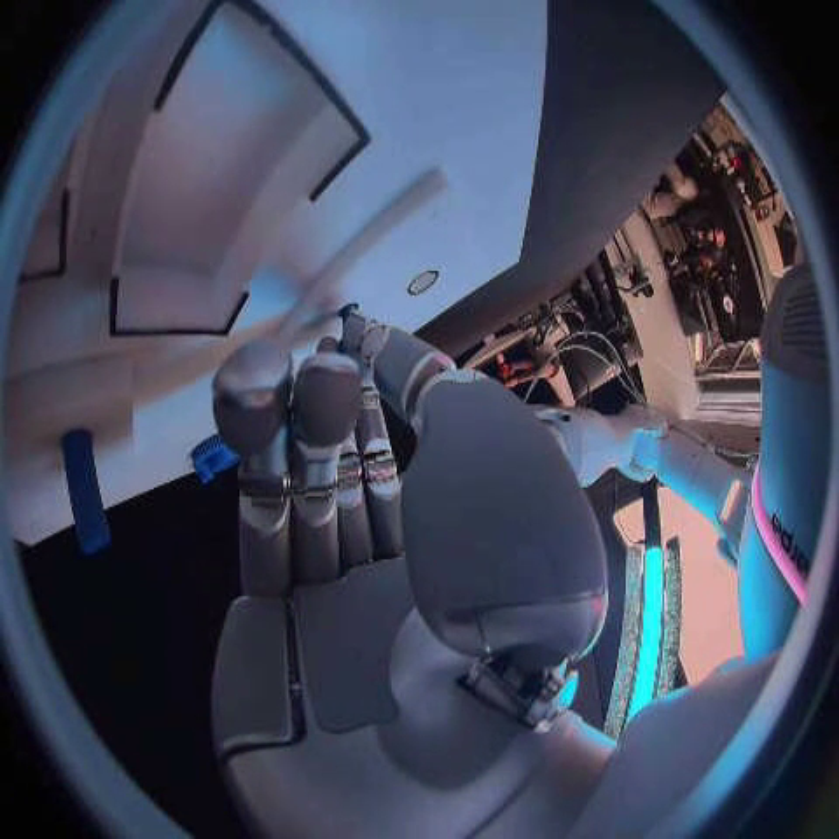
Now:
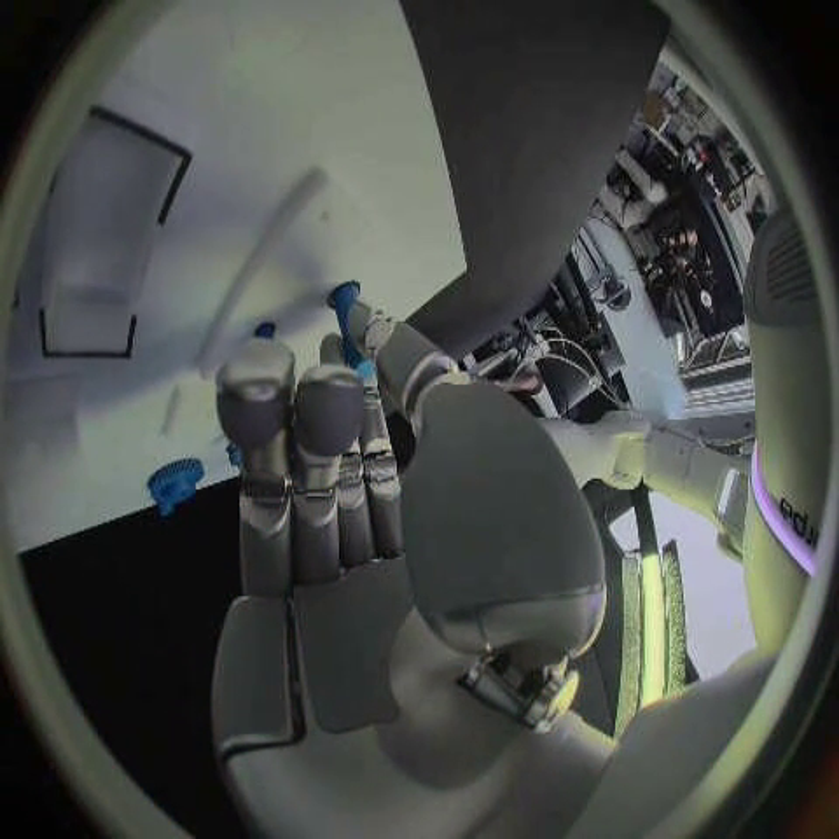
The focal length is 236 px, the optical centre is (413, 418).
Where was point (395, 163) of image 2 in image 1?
[498, 172]
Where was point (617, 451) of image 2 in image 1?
[634, 445]
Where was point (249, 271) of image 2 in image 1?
[353, 252]
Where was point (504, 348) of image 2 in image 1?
[523, 326]
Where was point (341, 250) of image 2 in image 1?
[433, 241]
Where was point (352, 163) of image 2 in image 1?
[467, 167]
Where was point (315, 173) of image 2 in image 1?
[433, 173]
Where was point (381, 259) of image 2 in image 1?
[460, 250]
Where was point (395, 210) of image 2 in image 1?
[484, 211]
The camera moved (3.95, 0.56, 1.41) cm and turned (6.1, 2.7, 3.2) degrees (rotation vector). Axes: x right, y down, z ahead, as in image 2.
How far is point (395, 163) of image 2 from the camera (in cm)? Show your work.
Same point in image 1: (498, 172)
Lens distortion: too large to triangulate
Depth ≈ 8.3 cm
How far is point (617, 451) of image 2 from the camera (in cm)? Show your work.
Same point in image 1: (634, 445)
Lens distortion: too large to triangulate
Depth ≈ 32.8 cm
